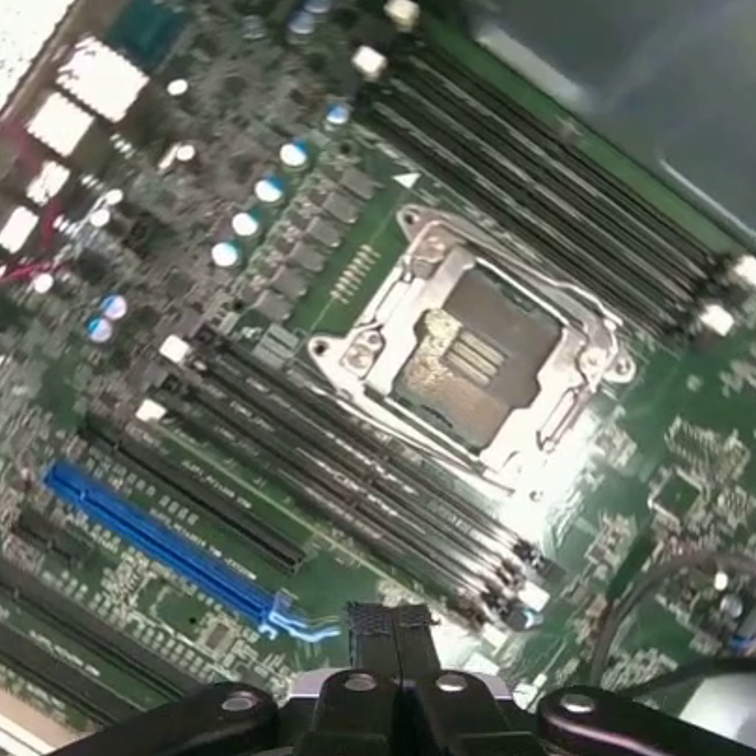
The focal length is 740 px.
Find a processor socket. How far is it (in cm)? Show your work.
Pixel: (478, 355)
Opposite edges: (375, 293), (575, 417)
Size in pixels = sqrt((575 - 375)**2 + (417 - 293)**2) = 235 px
Physical size ~ 8.4 cm
Distance from the camera = focal length * physical size / size in pixels = 740 * 8.4 / 235 = 26.5 cm
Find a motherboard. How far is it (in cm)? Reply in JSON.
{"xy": [357, 333], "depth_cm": 25.7}
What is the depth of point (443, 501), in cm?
26.3
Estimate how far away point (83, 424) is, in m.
0.255
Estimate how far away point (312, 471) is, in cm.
25.8
